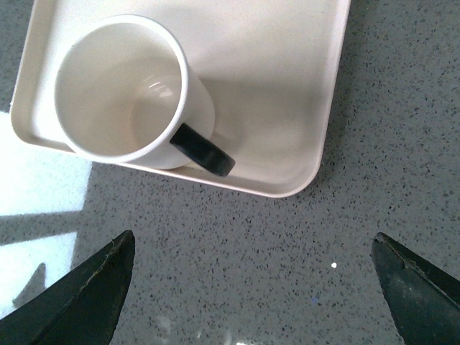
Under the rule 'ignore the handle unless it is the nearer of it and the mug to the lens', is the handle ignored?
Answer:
no
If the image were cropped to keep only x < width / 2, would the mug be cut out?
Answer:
no
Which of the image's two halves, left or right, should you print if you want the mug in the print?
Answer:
left
